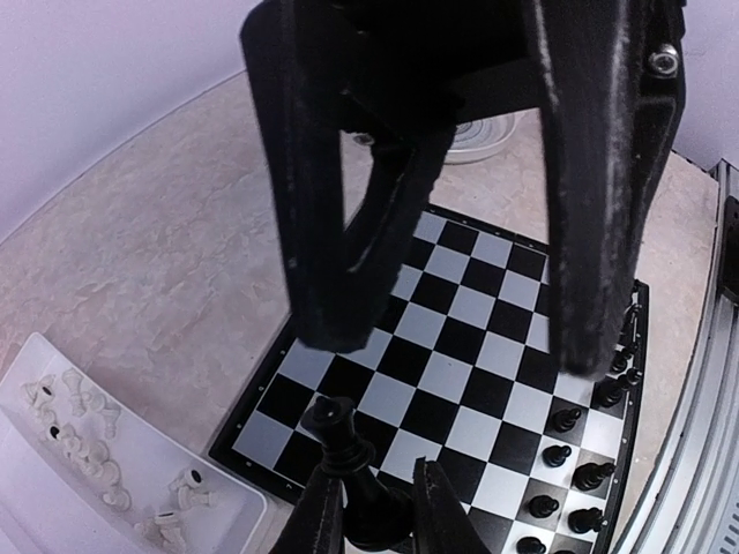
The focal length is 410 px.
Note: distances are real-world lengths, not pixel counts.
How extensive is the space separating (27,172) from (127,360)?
13.98 inches

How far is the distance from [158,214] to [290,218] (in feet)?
1.290

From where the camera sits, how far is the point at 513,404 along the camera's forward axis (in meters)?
0.266

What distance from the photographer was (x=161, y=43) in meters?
0.473

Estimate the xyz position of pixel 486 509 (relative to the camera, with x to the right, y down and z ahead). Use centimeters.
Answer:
(7.4, 14.9, 22.6)

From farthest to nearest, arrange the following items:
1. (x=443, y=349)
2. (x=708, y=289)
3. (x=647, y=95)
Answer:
(x=708, y=289) > (x=443, y=349) > (x=647, y=95)

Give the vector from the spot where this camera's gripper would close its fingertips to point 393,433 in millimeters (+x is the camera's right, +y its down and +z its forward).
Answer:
(14, 53, 163)

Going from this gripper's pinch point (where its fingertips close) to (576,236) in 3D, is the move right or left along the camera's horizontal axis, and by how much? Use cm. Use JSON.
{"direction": "right", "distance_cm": 2.3}

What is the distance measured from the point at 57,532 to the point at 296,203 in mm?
349

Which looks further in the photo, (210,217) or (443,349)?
(210,217)

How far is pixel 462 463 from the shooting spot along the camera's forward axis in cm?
24.4

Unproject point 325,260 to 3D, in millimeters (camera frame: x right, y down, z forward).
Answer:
(-9, -3, 79)

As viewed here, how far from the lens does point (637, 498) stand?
23.2 centimetres

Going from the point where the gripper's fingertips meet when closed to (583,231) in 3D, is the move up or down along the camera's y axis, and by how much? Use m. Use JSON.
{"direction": "up", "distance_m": 0.056}

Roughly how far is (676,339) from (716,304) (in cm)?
9.0

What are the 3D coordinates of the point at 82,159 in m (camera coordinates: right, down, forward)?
(-0.421, -0.172, 0.476)

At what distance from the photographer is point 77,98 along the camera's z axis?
16.44 inches

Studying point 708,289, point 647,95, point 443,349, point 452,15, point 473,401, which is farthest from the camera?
point 708,289

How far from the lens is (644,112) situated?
0.061m

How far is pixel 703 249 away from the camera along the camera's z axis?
36.7 centimetres

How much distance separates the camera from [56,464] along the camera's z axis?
24.3cm

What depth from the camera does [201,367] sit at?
30.2 cm

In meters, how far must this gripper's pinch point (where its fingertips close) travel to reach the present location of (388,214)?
0.067

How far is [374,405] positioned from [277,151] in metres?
0.222

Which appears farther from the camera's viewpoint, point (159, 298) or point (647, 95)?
point (159, 298)

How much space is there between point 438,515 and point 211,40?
68.3cm

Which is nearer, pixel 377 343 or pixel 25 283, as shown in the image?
pixel 377 343
